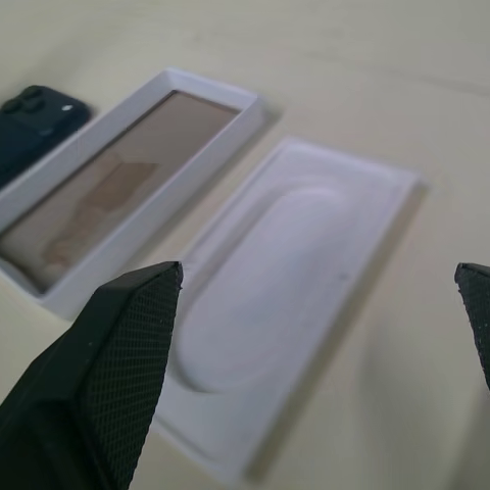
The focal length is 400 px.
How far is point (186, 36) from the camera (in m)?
0.348
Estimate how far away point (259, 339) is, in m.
0.170
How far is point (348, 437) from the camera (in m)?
0.140
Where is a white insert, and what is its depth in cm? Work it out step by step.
Position in the image: (275, 265)
Edges: (169, 438), (339, 153)
Apparent size = sqrt((339 - 169)**2 + (438 - 153)**2) = 332 px
Actual size ~ 16.3 cm
Distance from the camera = focal length * actual size / apparent size = 400 * 16.3 / 332 = 19.6 cm
